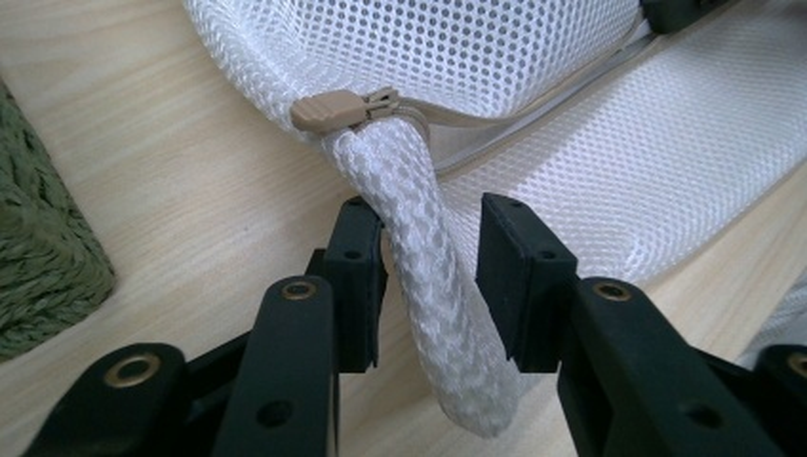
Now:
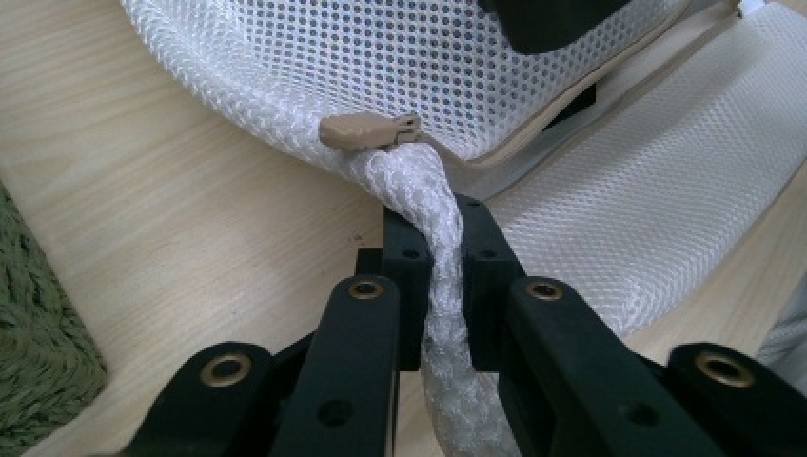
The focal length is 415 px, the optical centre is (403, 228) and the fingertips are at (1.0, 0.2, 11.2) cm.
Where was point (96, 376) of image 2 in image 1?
[104, 277]
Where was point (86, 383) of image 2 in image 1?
[94, 283]
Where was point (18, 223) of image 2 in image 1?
[20, 119]
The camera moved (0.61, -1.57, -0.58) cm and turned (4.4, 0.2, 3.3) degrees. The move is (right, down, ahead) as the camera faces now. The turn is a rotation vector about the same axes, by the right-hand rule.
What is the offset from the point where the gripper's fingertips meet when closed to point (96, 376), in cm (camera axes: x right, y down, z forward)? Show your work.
Match in image 1: (104, 277)
Lens distortion: small
With the camera's turn undone = (104, 277) rotated by (-4.4, -0.2, -3.3) degrees = (102, 327)
Parallax in y = 327 - 376 = -49 px
Pixels from centre = 327 - 228 = 99 px
Depth = (focal length * move down - pixels from centre * move ahead) / parallax = (415 * (-1.57) - 99 * (-0.58)) / (-49) = (-651.55 - (-57.42)) / (-49) = -594.13 / (-49) = 12.1 cm
Right of the camera = (x - centre x) * depth / focal length = (96 - 403) * 12.1 / 415 = -9.0 cm
Down from the camera = (y - centre y) * depth / focal length = (376 - 228) * 12.1 / 415 = 4.3 cm
From the fingertips = (right, down, depth) - fingertips = (-9.0, 4.3, 12.1) - (1.0, 0.2, 11.2) = (-10.0, 4.1, 0.9) cm
Between the fingers? no
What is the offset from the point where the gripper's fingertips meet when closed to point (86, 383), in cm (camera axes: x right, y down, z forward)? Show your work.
Match in image 1: (94, 283)
Lens distortion: small
With the camera's turn undone = (94, 283) rotated by (-4.4, -0.2, -3.3) degrees = (92, 334)
Parallax in y = 334 - 383 = -49 px
Pixels from centre = 334 - 228 = 106 px
Depth = (focal length * move down - pixels from centre * move ahead) / parallax = (415 * (-1.57) - 106 * (-0.58)) / (-49) = (-651.55 - (-61.48)) / (-49) = -590.07 / (-49) = 12.0 cm
Right of the camera = (x - centre x) * depth / focal length = (86 - 403) * 12.0 / 415 = -9.2 cm
Down from the camera = (y - centre y) * depth / focal length = (383 - 228) * 12.0 / 415 = 4.5 cm
From the fingertips = (right, down, depth) - fingertips = (-9.2, 4.5, 12.0) - (1.0, 0.2, 11.2) = (-10.2, 4.3, 0.8) cm
Between the fingers? no
